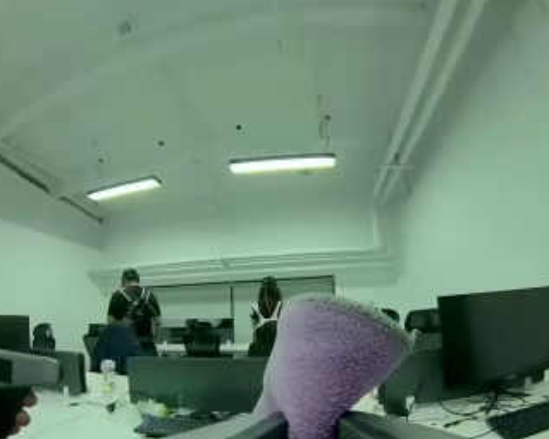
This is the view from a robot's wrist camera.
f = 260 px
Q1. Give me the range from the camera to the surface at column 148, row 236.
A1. around 457.8 cm

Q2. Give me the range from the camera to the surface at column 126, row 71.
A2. around 245.9 cm

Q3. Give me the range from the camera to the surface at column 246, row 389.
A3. around 93.5 cm

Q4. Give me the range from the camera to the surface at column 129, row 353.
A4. around 183.5 cm

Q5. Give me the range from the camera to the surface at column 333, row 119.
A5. around 309.4 cm

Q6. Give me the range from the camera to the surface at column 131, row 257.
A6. around 453.8 cm

